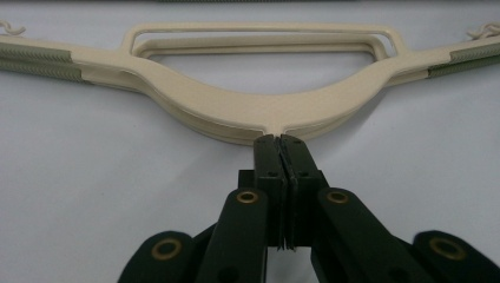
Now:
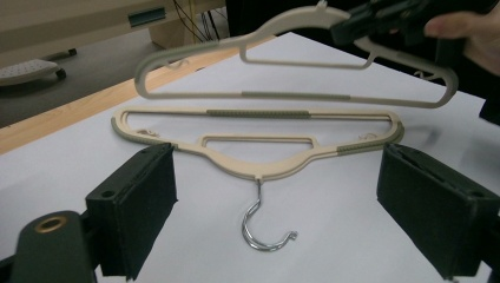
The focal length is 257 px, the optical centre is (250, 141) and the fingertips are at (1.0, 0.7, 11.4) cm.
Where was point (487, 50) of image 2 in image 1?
out of view
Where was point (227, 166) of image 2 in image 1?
[195, 108]
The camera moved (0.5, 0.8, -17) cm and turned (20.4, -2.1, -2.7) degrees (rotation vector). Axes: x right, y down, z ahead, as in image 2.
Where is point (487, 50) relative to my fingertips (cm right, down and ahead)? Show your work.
In image 1: out of view, so can't triangulate
Estimated depth: about 24.0 cm
Right of the camera: about 22.4 cm
Down from the camera: about -8.6 cm
From the fingertips = (right, down, depth) - fingertips = (22.4, -8.6, 24.0) - (1.0, 0.7, 11.4) = (21.4, -9.3, 12.6) cm
Between the fingers? no
